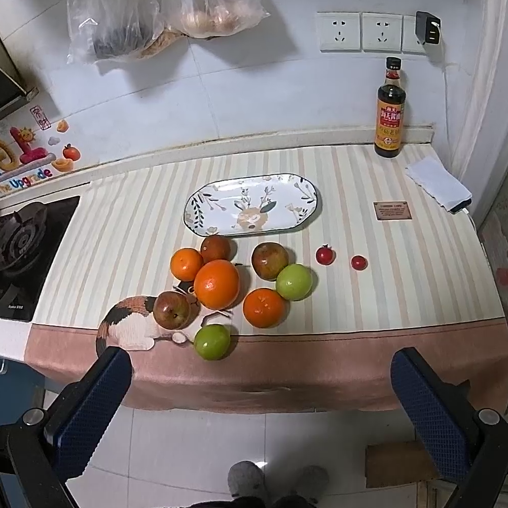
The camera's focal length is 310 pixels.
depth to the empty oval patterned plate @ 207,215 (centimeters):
65.3
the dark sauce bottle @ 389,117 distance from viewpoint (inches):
23.2
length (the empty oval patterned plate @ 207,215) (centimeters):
28.4
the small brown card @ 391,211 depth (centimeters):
59.2
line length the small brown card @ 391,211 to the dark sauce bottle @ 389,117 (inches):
8.2
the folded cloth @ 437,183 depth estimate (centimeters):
59.4
